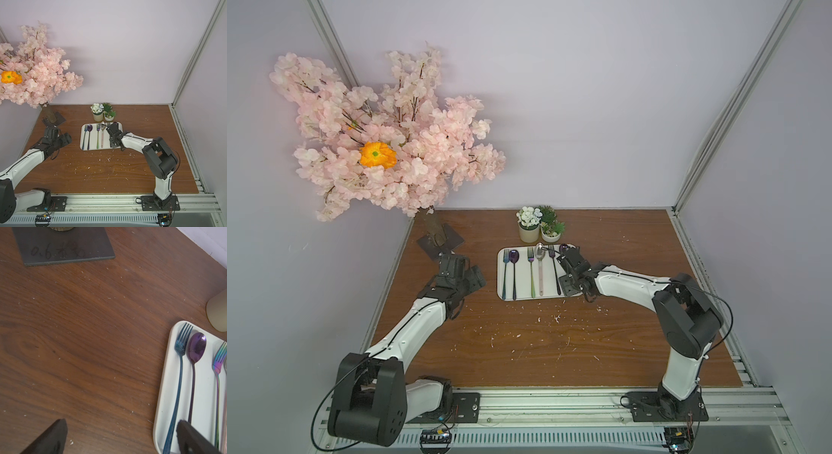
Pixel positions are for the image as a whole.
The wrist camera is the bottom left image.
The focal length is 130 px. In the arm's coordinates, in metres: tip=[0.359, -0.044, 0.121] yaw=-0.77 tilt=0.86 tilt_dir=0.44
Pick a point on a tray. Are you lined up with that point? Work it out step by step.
Tray: at (161, 403)
Spot straight below the gripper: (94, 407)
Offset right in the picture ≈ 0.110 m
Offset up in the picture ≈ 0.000 m
Picture right, in the arm's axes = (cos(yaw), sin(yaw)) = (cos(-0.77), sin(-0.77)) = (0.718, -0.696)
Picture up, in the arm's axes = (-sin(yaw), cos(yaw)) = (0.696, 0.718)
Move = offset right * picture right + offset up * picture up = 0.110 * (0.718, -0.696) + 0.000 * (0.696, 0.718) = (0.079, -0.077) m
Goal = tip + move = (0.359, -0.044) + (0.079, -0.077) = (0.438, -0.121) m
Distance to move = sqrt(0.079^2 + (-0.077)^2) = 0.110 m
Lined up (within 0.02 m)? 0.110 >= 0.02, so no
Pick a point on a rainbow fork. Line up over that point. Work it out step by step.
Rainbow fork: at (217, 371)
Spot straight below the gripper: (94, 407)
Offset right in the picture ≈ 0.258 m
Offset up in the picture ≈ 0.055 m
Picture right, in the arm's axes = (cos(yaw), sin(yaw)) = (cos(-0.77), sin(-0.77)) = (0.718, -0.696)
Picture up, in the arm's axes = (-sin(yaw), cos(yaw)) = (0.696, 0.718)
Move = offset right * picture right + offset up * picture up = 0.258 * (0.718, -0.696) + 0.055 * (0.696, 0.718) = (0.224, -0.140) m
Goal = tip + move = (0.359, -0.044) + (0.224, -0.140) = (0.583, -0.184) m
Distance to move = sqrt(0.224^2 + (-0.140)^2) = 0.264 m
Lined up before the move (within 0.02 m)? 0.264 >= 0.02, so no
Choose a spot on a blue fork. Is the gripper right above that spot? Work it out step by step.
Blue fork: at (181, 349)
Spot straight below the gripper: (94, 407)
Offset right in the picture ≈ 0.162 m
Offset up in the picture ≈ 0.093 m
Picture right, in the arm's axes = (cos(yaw), sin(yaw)) = (cos(-0.77), sin(-0.77)) = (0.718, -0.696)
Picture up, in the arm's axes = (-sin(yaw), cos(yaw)) = (0.696, 0.718)
Move = offset right * picture right + offset up * picture up = 0.162 * (0.718, -0.696) + 0.093 * (0.696, 0.718) = (0.181, -0.046) m
Goal = tip + move = (0.359, -0.044) + (0.181, -0.046) = (0.540, -0.090) m
Distance to move = sqrt(0.181^2 + (-0.046)^2) = 0.187 m
Lined up (within 0.02 m)? 0.187 >= 0.02, so no
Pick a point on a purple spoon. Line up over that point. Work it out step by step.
Purple spoon: at (193, 361)
Spot straight below the gripper: (94, 407)
Offset right in the picture ≈ 0.187 m
Offset up in the picture ≈ 0.071 m
Picture right, in the arm's axes = (cos(yaw), sin(yaw)) = (cos(-0.77), sin(-0.77)) = (0.718, -0.696)
Picture up, in the arm's axes = (-sin(yaw), cos(yaw)) = (0.696, 0.718)
Move = offset right * picture right + offset up * picture up = 0.187 * (0.718, -0.696) + 0.071 * (0.696, 0.718) = (0.184, -0.079) m
Goal = tip + move = (0.359, -0.044) + (0.184, -0.079) = (0.543, -0.123) m
Distance to move = sqrt(0.184^2 + (-0.079)^2) = 0.200 m
Lined up before the move (within 0.02 m)? 0.200 >= 0.02, so no
